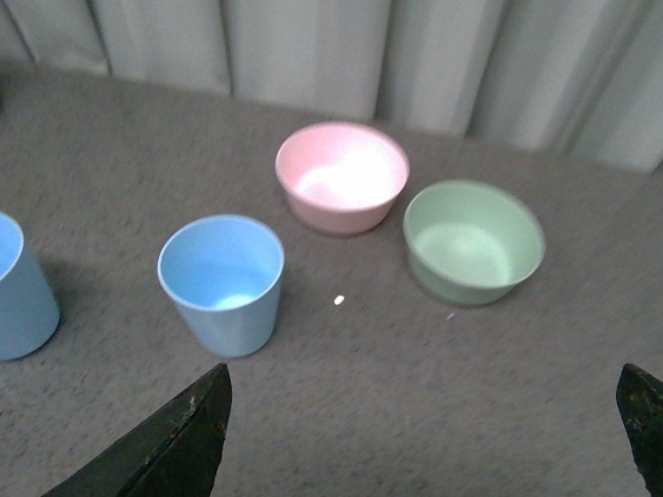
<question>how far forward must the claw go to be level with the blue cup seen at 233,290
(1) 49.4 centimetres
(2) 6.7 centimetres
(3) 25.4 centimetres
(4) 13.1 centimetres</question>
<answer>(3) 25.4 centimetres</answer>
<question>how far forward must the claw go to be level with the green bowl seen at 475,242
(1) 10.9 centimetres
(2) 36.2 centimetres
(3) 19.9 centimetres</question>
<answer>(2) 36.2 centimetres</answer>
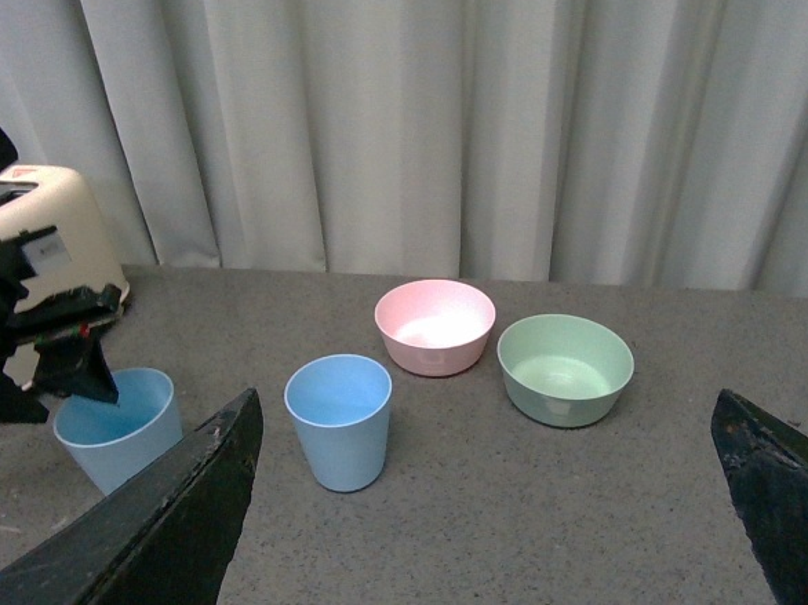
<question>how far forward must the claw go to be level with the cup seen at 337,397
(1) 36.0 centimetres
(2) 25.2 centimetres
(3) 17.6 centimetres
(4) 51.6 centimetres</question>
<answer>(2) 25.2 centimetres</answer>
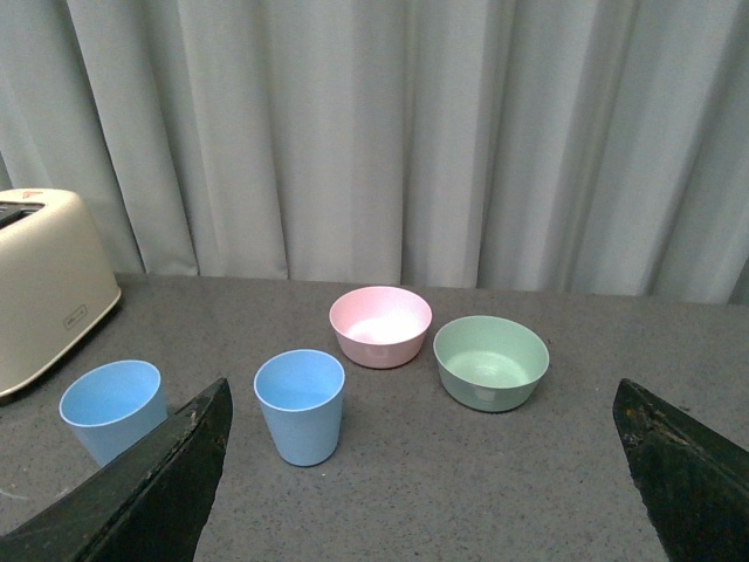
<question>how far forward must the claw go to be level with the blue cup seen at 300,383
(1) 12.0 centimetres
(2) 25.4 centimetres
(3) 5.6 centimetres
(4) 2.7 centimetres</question>
<answer>(2) 25.4 centimetres</answer>
